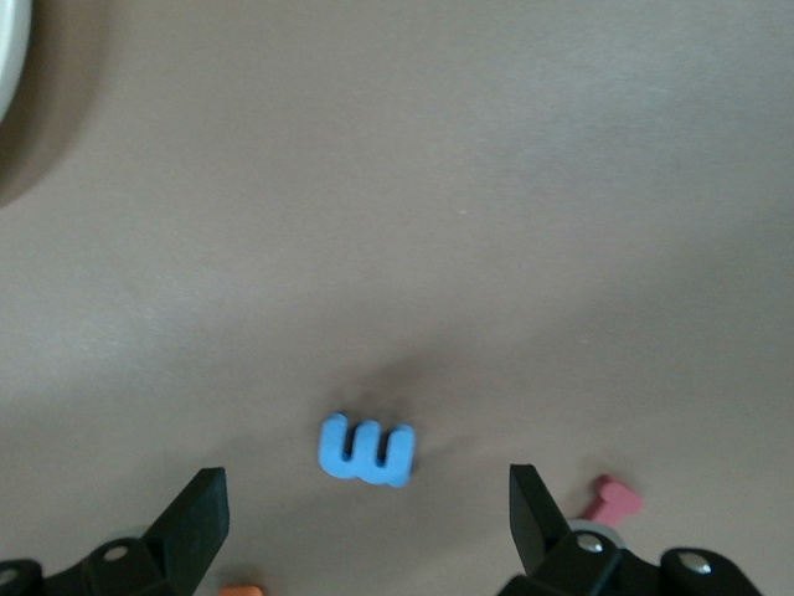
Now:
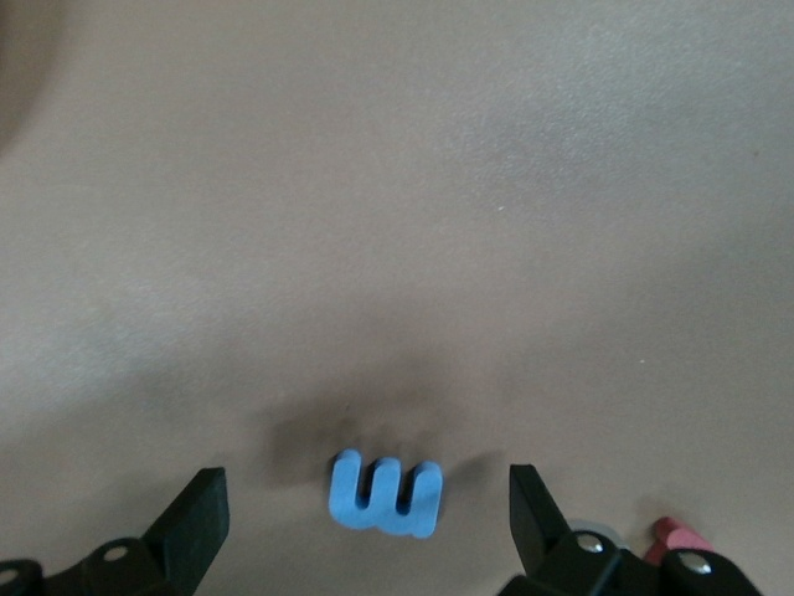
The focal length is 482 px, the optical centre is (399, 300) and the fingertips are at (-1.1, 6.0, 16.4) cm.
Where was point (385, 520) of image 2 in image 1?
[365, 471]
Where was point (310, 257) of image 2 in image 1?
[306, 252]
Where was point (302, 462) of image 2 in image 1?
[297, 423]
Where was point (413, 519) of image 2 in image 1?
[389, 471]
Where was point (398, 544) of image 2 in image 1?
[377, 491]
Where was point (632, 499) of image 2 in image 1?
[575, 458]
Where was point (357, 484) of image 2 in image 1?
[343, 442]
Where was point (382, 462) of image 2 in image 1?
[364, 424]
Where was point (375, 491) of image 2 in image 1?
[357, 447]
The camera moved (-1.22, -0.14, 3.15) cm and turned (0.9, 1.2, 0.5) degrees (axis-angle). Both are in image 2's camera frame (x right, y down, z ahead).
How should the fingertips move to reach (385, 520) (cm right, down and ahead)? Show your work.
Same point in image 1: (365, 471)
Lens distortion: small
Corrected for the turn = (365, 471) rotated by (-0.9, -1.2, -0.5) degrees = (356, 480)
Shift in y = 480 - 520 = -40 px
Pixels from centre = 480 - 300 = 180 px
Depth = (focal length * move down - pixels from centre * move ahead) / shift = (482 * (-0.14) - 180 * 3.15) / (-40) = (-67.48 - 567) / (-40) = -634.48 / (-40) = 15.9 cm
Right of the camera = (x - centre x) * depth / focal length = (385 - 399) * 15.9 / 482 = -0.5 cm
Down from the camera = (y - centre y) * depth / focal length = (520 - 300) * 15.9 / 482 = 7.3 cm
Offset = (right, down, depth) - fingertips = (-0.5, 7.3, 15.9) - (-1.1, 6.0, 16.4) = (0.6, 1.3, -0.5) cm
Is that point where the fingertips would close? maybe
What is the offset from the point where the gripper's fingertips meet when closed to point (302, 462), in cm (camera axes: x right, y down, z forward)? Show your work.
Same point in image 1: (297, 423)
Lens distortion: small
Corrected for the turn = (297, 423) rotated by (-0.9, -1.2, -0.5) degrees = (287, 433)
Shift in y = 433 - 462 = -29 px
Pixels from centre = 433 - 300 = 133 px
Depth = (focal length * move down - pixels from centre * move ahead) / shift = (482 * (-0.14) - 133 * 3.15) / (-29) = (-67.48 - 418.95) / (-29) = -486.43 / (-29) = 16.8 cm
Right of the camera = (x - centre x) * depth / focal length = (302 - 399) * 16.8 / 482 = -3.4 cm
Down from the camera = (y - centre y) * depth / focal length = (462 - 300) * 16.8 / 482 = 5.6 cm
Offset = (right, down, depth) - fingertips = (-3.4, 5.6, 16.8) - (-1.1, 6.0, 16.4) = (-2.3, -0.4, 0.4) cm
Is that point where the fingertips would close? maybe
